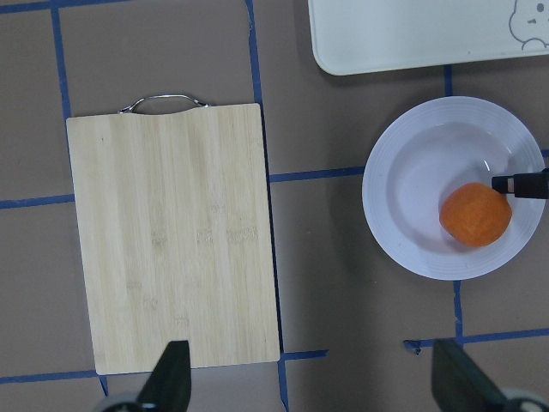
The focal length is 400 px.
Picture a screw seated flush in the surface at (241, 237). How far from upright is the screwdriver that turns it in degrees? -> 1
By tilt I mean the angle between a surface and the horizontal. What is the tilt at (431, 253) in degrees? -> 25
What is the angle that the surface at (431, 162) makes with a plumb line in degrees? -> 77
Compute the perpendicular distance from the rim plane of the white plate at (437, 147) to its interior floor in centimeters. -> 2.8
